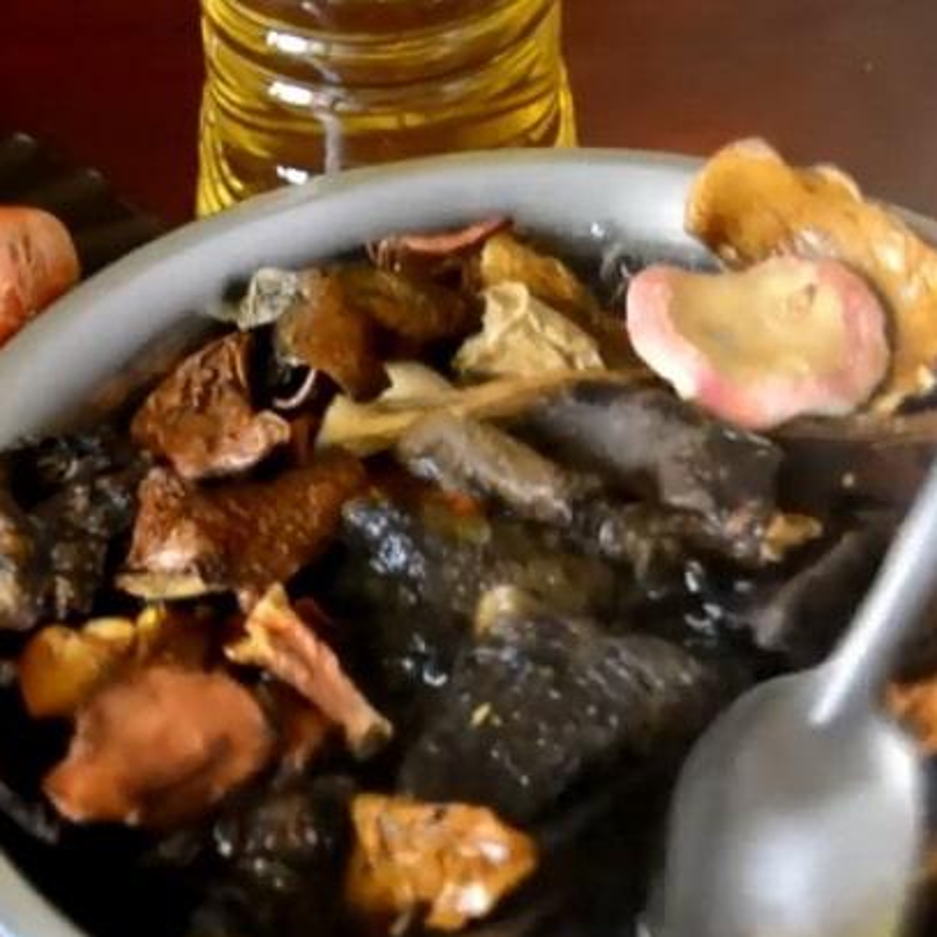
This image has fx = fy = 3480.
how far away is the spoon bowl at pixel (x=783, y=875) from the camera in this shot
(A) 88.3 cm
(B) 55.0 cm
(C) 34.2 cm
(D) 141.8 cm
B
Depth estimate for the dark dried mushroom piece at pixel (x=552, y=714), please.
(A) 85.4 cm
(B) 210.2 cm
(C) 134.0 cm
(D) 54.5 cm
D
